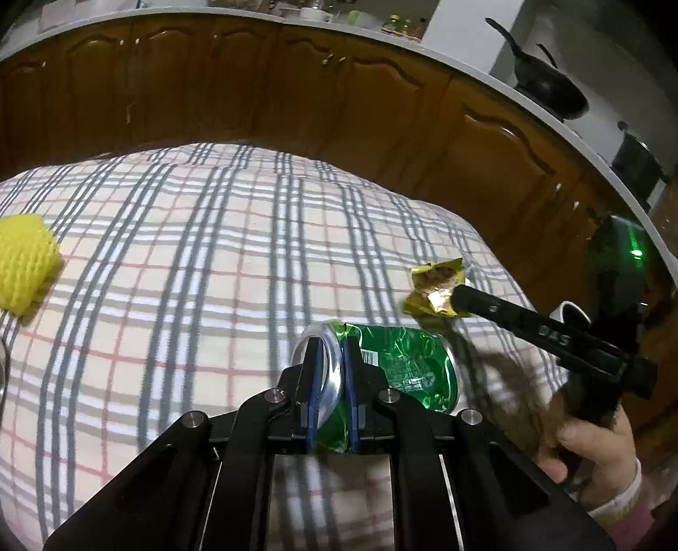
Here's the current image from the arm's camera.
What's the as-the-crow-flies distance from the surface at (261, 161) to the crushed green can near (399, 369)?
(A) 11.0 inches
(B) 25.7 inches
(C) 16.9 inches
(C)
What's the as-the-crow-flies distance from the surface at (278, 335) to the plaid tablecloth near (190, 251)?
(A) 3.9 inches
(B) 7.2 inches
(A)
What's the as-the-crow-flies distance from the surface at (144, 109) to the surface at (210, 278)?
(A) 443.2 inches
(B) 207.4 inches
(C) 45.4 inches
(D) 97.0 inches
(C)
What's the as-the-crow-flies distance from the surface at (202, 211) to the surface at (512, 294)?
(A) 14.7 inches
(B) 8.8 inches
(A)
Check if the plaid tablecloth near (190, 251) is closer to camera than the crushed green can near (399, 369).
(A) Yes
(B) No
(B)
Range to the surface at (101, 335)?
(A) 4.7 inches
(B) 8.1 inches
(A)
